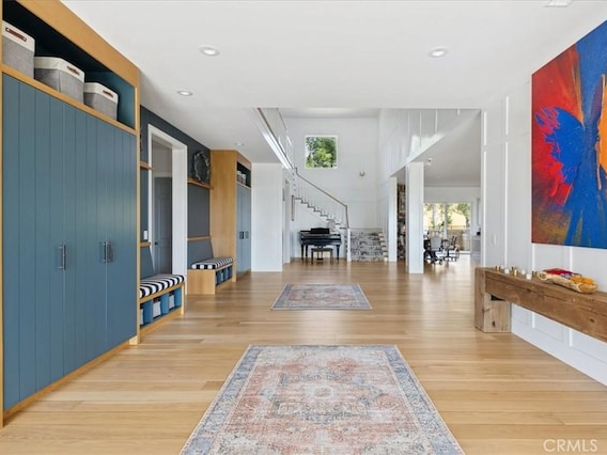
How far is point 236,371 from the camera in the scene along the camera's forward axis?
283 cm

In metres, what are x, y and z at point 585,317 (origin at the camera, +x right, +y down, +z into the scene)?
(1.86, 0.60, 2.24)

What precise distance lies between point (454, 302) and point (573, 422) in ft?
10.7

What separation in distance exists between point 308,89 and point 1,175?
2855 millimetres

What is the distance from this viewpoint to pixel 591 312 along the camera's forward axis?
2183 mm

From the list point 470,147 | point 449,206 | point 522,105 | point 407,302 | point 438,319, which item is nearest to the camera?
point 522,105

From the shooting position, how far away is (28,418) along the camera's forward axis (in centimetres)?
220

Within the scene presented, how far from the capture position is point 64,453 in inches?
73.7

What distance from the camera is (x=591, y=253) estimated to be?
2602 millimetres

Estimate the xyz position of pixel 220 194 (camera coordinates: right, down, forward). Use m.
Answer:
(-1.66, -0.66, 7.14)

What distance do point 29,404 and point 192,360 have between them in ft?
3.65

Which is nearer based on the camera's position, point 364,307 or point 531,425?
point 531,425

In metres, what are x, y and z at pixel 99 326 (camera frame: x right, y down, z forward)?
(-1.68, 0.82, 2.98)

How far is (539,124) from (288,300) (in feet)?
12.9

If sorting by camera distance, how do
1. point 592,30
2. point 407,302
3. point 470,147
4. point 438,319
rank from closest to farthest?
point 592,30 < point 438,319 < point 407,302 < point 470,147

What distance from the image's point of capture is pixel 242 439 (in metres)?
1.92

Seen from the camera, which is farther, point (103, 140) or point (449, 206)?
point (449, 206)

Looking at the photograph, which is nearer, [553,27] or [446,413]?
[446,413]

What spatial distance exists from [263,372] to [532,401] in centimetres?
193

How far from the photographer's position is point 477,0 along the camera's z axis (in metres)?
2.29

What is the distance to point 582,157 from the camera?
8.63ft

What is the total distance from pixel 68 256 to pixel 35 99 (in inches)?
42.3

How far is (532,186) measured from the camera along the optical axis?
3.29 meters
